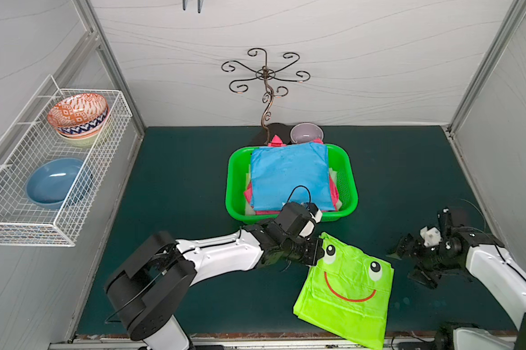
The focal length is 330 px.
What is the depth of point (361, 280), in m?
0.85
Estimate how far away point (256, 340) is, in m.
0.80
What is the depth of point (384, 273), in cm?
86.9
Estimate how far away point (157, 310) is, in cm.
44.2
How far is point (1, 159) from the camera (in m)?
0.63
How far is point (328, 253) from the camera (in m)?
0.87
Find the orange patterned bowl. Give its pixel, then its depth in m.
(76, 115), 0.747 m
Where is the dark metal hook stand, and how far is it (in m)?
(239, 85), 0.873 m
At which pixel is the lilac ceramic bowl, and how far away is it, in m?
(300, 133), 1.157 m
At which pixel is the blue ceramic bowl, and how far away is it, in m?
(56, 182), 0.668 m
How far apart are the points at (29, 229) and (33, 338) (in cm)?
34.3
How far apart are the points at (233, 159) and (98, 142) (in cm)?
41.5
